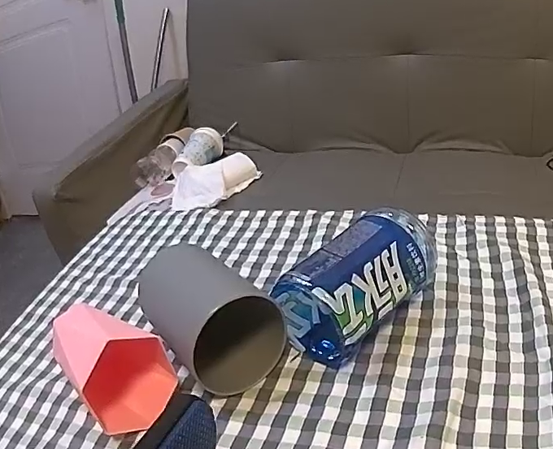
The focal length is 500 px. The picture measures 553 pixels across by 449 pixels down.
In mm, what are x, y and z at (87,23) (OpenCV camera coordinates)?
(-666, -652, 1497)

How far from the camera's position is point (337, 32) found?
1.150 metres

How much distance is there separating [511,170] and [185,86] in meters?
0.892

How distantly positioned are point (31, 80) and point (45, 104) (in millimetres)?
114

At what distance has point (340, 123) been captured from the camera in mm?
1208

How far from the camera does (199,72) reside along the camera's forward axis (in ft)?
4.305

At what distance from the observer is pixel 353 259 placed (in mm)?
316

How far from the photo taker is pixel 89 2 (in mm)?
1457

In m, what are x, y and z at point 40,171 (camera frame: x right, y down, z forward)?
(-0.981, -0.219, 1.884)

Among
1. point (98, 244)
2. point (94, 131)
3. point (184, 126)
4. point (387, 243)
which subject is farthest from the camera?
point (94, 131)

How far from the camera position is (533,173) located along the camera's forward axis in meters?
0.962

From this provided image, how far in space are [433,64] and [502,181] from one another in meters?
0.335

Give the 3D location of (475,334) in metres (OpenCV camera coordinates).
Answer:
(0.135, 0.077, 0.320)

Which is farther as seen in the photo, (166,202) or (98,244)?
(166,202)

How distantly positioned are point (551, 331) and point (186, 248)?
0.265 metres

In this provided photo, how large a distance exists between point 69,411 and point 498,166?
96.3cm

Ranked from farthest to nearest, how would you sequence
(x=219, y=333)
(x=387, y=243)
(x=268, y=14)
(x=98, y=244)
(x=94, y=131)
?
(x=94, y=131)
(x=268, y=14)
(x=98, y=244)
(x=219, y=333)
(x=387, y=243)

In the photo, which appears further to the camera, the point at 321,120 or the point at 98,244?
the point at 321,120

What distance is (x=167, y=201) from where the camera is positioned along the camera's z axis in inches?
43.44

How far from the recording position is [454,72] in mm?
1073

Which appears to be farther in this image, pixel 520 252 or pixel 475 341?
pixel 520 252

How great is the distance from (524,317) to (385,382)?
0.386 feet

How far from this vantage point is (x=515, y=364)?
0.292 m
